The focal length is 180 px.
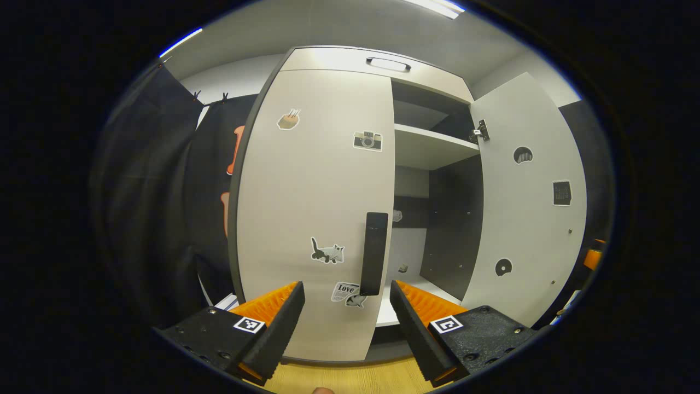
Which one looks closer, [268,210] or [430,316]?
[430,316]

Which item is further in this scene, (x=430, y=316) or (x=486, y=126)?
(x=486, y=126)

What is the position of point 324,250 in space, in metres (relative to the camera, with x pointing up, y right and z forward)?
(-0.091, -0.039, 0.261)

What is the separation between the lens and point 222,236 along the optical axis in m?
0.68

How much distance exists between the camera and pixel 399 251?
59.2 centimetres

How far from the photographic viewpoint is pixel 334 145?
0.27 meters

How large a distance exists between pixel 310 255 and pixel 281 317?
17.7 centimetres

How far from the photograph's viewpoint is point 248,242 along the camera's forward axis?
24.6 centimetres

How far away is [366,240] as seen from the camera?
24.4 cm

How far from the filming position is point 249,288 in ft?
0.79

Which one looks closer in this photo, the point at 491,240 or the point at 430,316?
the point at 430,316

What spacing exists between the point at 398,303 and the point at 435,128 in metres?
0.63

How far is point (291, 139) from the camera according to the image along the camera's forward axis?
0.26m

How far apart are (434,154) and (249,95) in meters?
1.05

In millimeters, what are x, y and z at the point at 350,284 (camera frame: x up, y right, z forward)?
(-162, 3, 262)

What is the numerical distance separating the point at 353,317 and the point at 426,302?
238 mm

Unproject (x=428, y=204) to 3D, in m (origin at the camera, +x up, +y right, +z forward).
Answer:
(-0.019, 0.294, 0.599)

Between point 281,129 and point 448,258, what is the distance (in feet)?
1.85

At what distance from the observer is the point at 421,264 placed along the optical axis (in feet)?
1.95

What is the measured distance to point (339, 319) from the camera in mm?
258

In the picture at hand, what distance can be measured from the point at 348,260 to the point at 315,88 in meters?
0.37
